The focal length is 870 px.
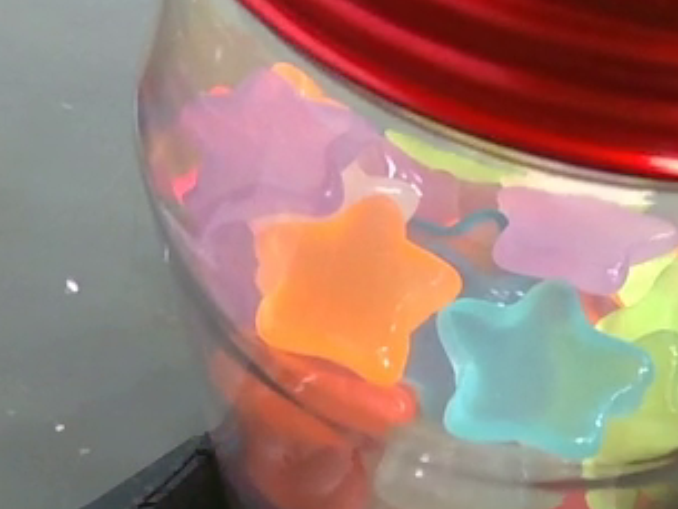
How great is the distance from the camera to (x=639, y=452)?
88 mm

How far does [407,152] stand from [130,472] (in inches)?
3.79

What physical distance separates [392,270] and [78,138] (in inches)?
5.24

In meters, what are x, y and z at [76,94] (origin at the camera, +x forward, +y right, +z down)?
(0.205, -0.058, -0.035)

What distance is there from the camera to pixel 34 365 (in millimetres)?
164

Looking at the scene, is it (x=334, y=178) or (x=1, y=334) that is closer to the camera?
(x=334, y=178)

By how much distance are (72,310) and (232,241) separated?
93 millimetres

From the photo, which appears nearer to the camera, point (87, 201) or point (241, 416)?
point (241, 416)

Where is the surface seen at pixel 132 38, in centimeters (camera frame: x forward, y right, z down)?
(21.7, -4.8, -5.0)

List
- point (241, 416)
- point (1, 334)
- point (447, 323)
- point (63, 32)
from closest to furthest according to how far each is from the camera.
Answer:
point (447, 323)
point (241, 416)
point (1, 334)
point (63, 32)

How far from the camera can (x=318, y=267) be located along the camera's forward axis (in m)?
0.083

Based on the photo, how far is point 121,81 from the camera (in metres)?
0.208

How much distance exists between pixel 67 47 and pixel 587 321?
0.165 m

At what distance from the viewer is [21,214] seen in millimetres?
184

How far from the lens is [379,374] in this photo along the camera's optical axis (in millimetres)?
83

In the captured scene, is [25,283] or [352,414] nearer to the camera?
[352,414]

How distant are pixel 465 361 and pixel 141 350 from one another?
99 millimetres

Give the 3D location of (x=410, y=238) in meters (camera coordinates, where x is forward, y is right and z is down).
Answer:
(0.081, 0.007, -0.001)

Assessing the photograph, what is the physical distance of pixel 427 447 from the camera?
0.087 meters

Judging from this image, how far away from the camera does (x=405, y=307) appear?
0.082 meters

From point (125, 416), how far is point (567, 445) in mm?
97

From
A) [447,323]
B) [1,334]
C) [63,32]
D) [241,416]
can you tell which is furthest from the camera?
[63,32]

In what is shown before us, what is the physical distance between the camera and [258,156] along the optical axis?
0.088 m
